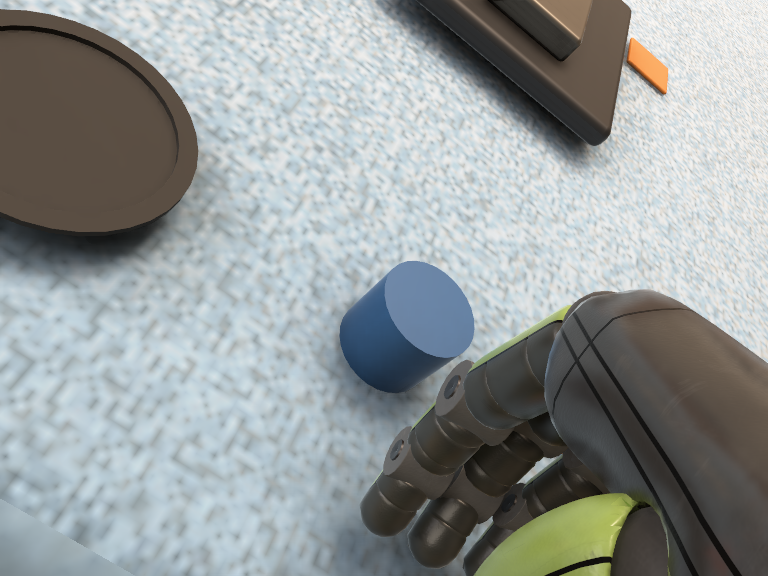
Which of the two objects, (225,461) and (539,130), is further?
(539,130)

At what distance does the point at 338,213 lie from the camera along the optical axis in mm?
265

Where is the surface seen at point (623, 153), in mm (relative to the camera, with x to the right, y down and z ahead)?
(137, -77, 415)

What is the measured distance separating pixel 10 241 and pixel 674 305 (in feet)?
0.540

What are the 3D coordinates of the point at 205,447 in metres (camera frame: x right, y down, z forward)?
(-0.048, 0.043, 0.194)

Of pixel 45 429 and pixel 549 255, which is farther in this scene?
pixel 549 255

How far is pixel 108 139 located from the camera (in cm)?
21.1

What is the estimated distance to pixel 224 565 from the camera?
182mm

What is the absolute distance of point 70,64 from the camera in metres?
0.217

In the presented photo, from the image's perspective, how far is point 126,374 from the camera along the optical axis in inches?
7.56

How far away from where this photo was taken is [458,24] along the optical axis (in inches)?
13.79

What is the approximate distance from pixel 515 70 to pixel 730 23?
0.421 meters

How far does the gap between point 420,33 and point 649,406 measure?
0.295 metres

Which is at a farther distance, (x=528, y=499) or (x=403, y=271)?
(x=403, y=271)

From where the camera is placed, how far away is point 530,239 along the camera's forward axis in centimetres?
32.3

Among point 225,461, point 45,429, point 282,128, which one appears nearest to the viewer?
point 45,429

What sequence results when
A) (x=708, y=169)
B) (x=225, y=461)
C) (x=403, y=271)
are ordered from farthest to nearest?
1. (x=708, y=169)
2. (x=403, y=271)
3. (x=225, y=461)

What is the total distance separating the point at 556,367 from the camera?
13.0 centimetres

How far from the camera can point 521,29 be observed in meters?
0.367

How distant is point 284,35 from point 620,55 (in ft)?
0.714

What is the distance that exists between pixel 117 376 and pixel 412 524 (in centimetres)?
9.5

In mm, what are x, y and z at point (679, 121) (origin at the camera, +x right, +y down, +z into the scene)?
(197, -111, 484)

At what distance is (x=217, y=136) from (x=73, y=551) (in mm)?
141
